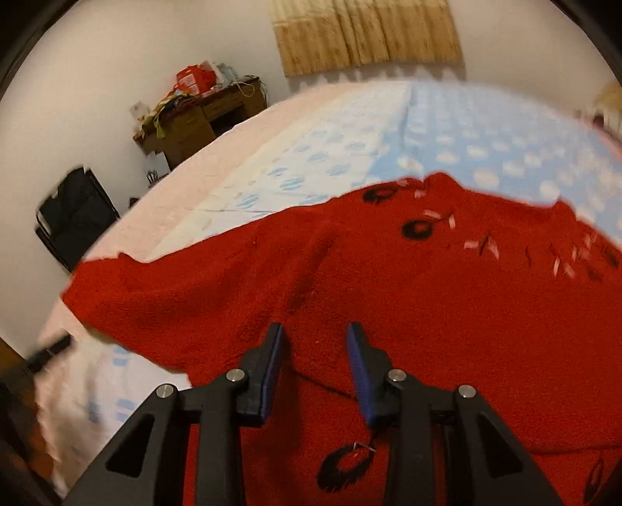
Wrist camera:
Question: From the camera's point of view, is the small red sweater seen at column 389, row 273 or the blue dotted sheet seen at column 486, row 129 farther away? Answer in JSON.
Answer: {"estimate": "blue dotted sheet"}

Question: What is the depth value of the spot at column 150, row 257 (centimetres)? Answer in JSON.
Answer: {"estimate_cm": 24.2}

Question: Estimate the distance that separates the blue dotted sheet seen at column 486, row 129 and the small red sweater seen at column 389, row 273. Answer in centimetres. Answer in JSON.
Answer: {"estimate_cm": 37.8}

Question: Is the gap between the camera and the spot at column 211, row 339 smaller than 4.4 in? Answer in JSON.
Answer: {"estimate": false}

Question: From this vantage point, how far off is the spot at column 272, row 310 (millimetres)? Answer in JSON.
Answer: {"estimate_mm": 140}

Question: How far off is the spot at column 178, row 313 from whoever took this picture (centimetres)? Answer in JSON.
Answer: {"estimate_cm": 15.9}

